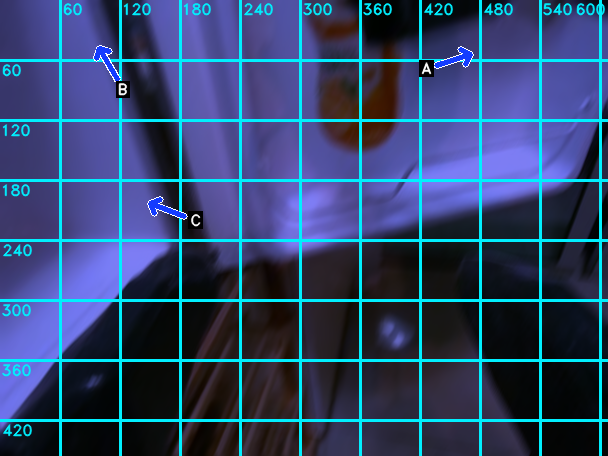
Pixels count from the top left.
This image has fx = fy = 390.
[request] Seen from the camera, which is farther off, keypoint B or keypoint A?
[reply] keypoint A
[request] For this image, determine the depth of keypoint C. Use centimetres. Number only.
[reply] 33.2
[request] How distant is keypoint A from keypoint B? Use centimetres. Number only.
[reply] 28.0
